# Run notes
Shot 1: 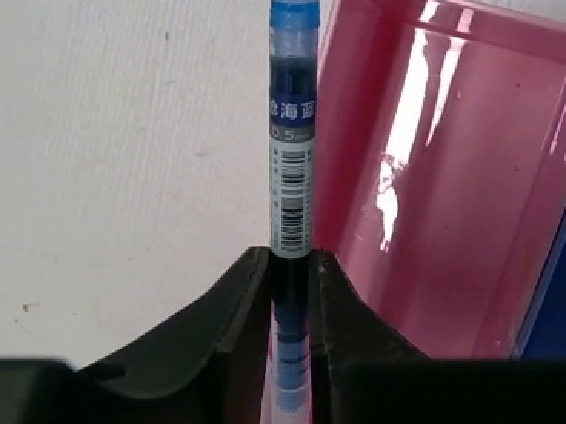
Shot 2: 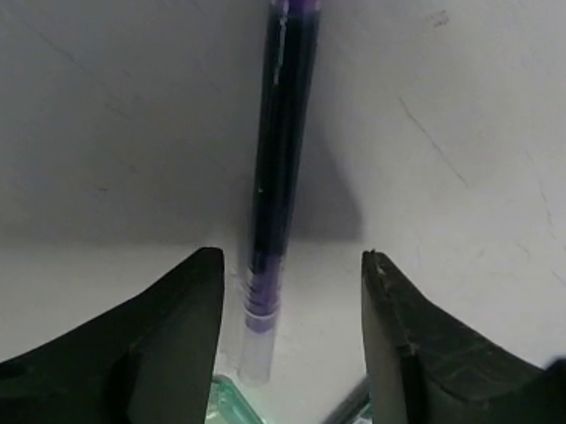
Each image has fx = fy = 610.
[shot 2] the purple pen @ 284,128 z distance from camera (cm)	12.6
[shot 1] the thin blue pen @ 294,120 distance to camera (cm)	11.5
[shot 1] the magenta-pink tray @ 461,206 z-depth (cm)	22.5
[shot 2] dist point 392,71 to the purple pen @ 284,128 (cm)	2.5
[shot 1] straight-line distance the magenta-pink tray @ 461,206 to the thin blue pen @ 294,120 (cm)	12.9
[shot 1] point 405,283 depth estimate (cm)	23.7
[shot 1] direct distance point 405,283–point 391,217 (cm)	2.7
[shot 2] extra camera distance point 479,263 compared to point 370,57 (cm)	5.0
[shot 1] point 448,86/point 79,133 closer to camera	point 448,86
